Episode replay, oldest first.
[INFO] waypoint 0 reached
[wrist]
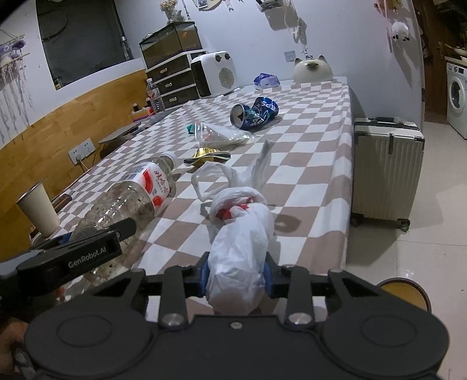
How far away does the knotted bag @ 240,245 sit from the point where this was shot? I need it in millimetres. 115 mm
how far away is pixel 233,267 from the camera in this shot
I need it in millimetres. 103 mm
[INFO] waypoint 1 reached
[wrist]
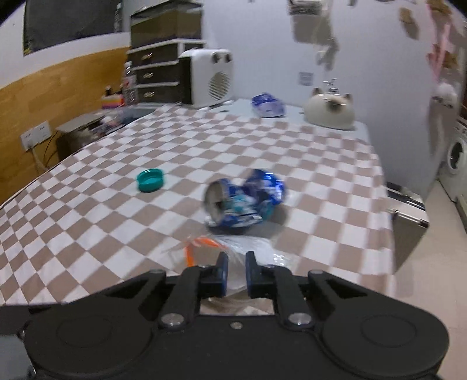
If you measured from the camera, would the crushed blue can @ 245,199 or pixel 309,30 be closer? the crushed blue can @ 245,199
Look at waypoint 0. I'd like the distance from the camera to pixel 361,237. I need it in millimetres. 1009 mm
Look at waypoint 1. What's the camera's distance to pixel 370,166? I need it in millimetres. 414 mm
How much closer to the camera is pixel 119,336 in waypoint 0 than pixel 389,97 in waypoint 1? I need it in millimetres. 569 mm
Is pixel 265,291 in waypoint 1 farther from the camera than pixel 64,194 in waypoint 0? no
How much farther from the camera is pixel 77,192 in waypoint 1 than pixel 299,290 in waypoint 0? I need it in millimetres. 268 mm
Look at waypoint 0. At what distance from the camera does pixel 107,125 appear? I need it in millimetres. 1129 mm
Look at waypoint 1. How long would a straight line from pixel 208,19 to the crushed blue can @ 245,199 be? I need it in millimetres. 988 mm
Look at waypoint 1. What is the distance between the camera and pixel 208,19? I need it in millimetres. 734 mm
